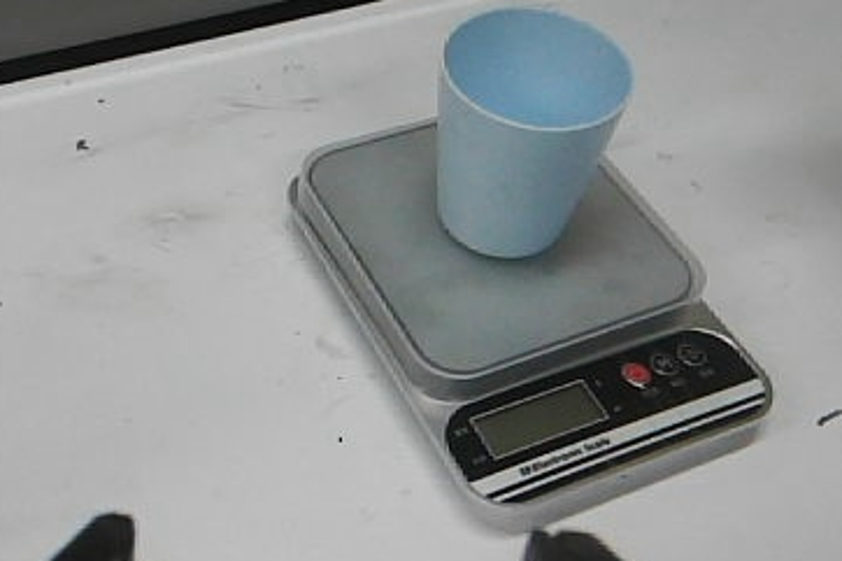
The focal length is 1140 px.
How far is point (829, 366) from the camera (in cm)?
51.6
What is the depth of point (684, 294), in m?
0.488
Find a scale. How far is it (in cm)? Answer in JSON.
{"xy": [571, 373], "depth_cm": 47.1}
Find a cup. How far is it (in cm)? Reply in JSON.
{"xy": [533, 82], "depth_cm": 47.6}
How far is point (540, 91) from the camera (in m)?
0.476
